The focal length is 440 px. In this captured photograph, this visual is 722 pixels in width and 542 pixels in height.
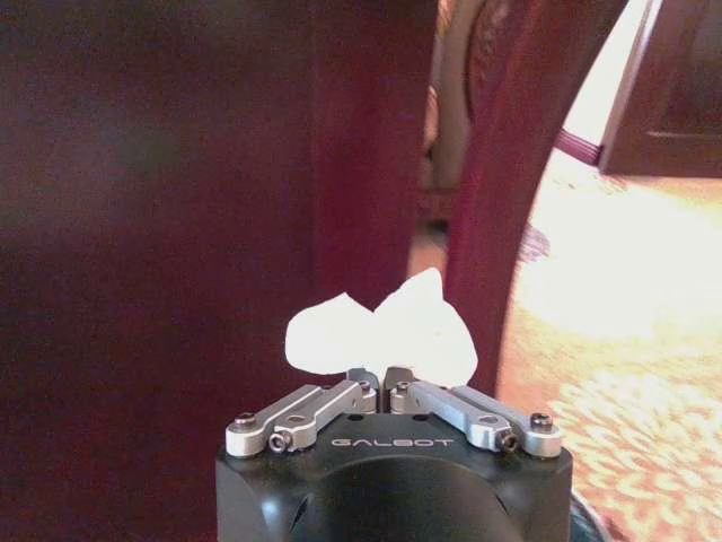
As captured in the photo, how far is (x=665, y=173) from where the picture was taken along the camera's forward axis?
1894 millimetres

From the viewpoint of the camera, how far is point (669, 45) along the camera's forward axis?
1.624 meters

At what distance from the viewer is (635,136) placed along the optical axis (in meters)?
1.817

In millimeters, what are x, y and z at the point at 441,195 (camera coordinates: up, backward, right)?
(209, -1203, 236)

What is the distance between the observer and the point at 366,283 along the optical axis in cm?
78.6

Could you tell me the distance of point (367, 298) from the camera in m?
0.802

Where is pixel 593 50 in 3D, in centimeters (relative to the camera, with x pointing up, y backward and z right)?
(16.6, -32.7, 17.9)

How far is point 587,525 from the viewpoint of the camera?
365 millimetres

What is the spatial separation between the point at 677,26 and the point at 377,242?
1.629 m

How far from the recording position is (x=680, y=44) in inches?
63.75

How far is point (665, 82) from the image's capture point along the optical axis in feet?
5.597

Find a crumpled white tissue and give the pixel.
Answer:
(381, 334)

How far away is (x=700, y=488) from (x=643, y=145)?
1.585 metres
